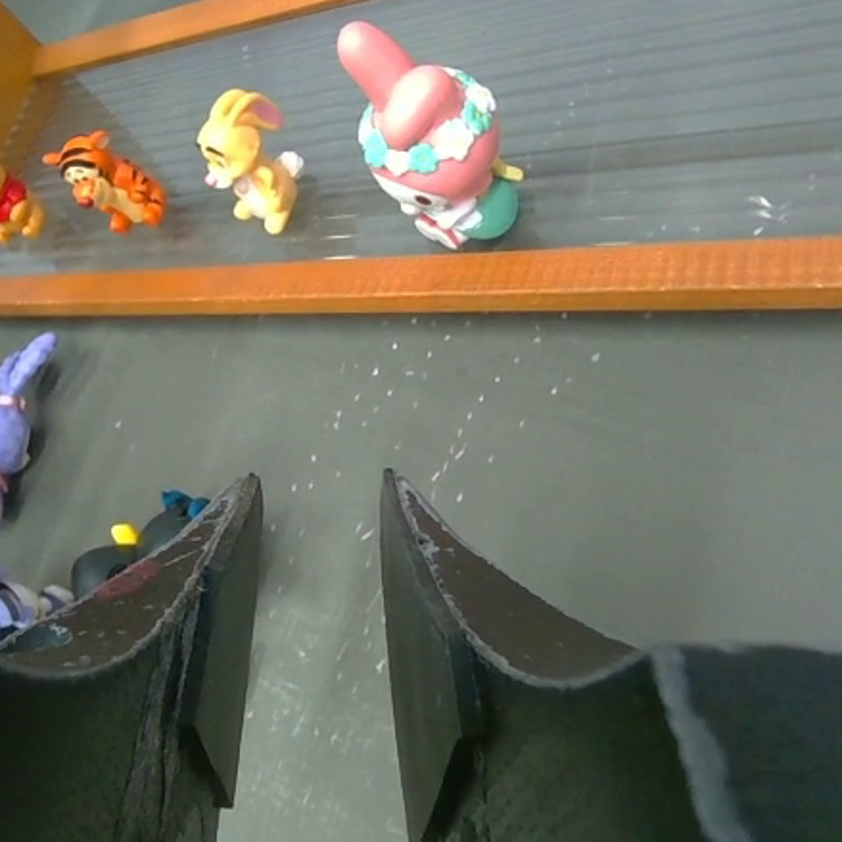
what is distance of the bunny at <231, 142> to the camera Depth: 27.7 cm.
If I'm looking through this camera, how far away is the pink-hooded plastic figurine? 21.5 cm.
Could you tell me how long the pink-hooded plastic figurine is in the real world? 6.6 cm.
Hey, how wide's the pink-hooded plastic figurine? 4.0 cm, roughly.
